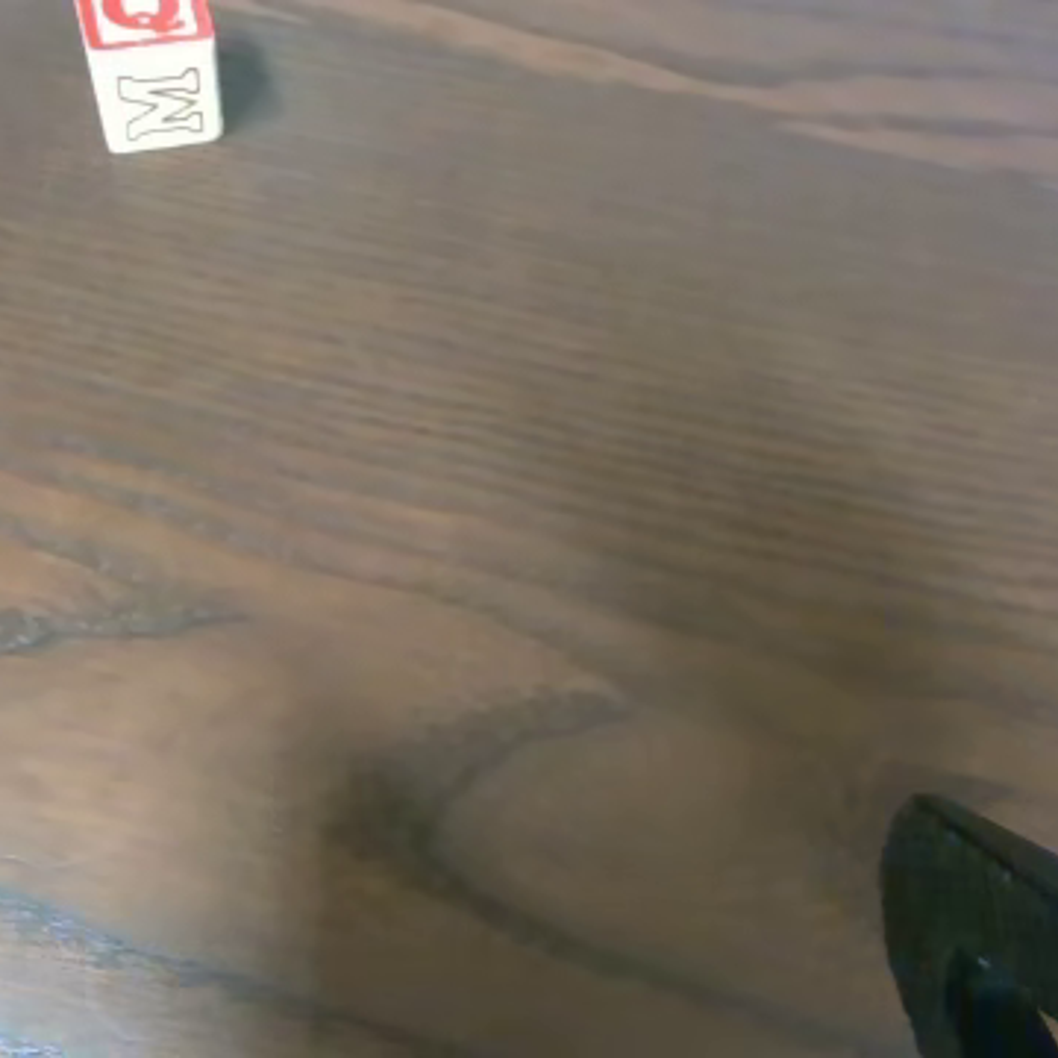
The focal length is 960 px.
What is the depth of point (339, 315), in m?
0.227
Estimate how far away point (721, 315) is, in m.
0.238
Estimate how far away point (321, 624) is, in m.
0.192
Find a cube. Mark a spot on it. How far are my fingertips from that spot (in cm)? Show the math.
Where the fingertips would meet: pixel (403, 875), depth ≈ 9.5 cm
Cube: pixel (168, 98), depth ≈ 23.6 cm
Ahead = object depth - fingertip depth = 23.6 - 9.5 = 14.1 cm
Right of the fingertips ≈ -5.9 cm
Down from the fingertips ≈ -14.1 cm
Total distance = √(ahead² + right² + down²) = √(14.1² + (-5.9)² + (-14.1)²) = 20.8 cm
